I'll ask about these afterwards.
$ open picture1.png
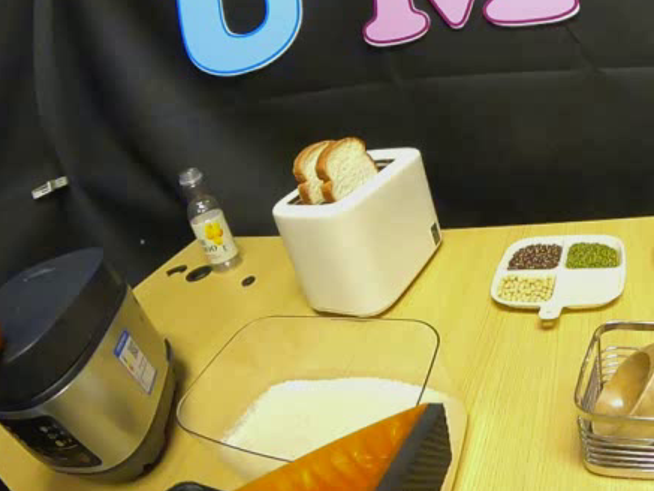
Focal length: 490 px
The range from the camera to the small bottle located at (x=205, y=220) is 31.7 in.
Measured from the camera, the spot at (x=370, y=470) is 4.5 in away.
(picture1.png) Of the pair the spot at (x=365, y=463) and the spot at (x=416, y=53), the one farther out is the spot at (x=416, y=53).
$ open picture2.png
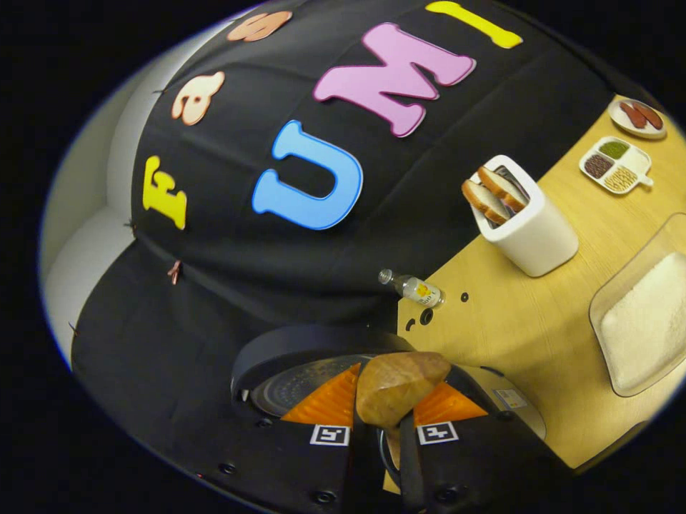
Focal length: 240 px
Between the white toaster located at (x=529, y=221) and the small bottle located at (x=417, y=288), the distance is 14.1 in.
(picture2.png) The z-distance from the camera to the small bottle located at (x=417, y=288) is 21.6 in.
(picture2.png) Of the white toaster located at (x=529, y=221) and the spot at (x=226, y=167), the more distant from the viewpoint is the spot at (x=226, y=167).
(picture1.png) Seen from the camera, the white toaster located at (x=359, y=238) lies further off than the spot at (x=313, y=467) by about 16.5 in.
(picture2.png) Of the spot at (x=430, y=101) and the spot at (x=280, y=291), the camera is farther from the spot at (x=280, y=291).
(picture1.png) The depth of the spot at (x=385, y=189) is 22.4 in.
